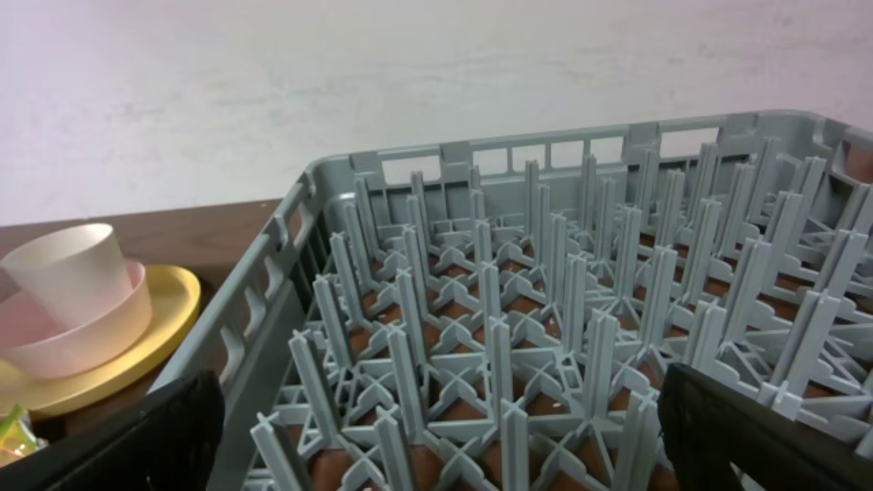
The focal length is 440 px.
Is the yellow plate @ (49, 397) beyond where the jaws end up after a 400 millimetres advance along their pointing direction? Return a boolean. False
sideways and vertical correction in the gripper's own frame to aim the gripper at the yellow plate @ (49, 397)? Go 28.8 centimetres left and 17.0 centimetres down.
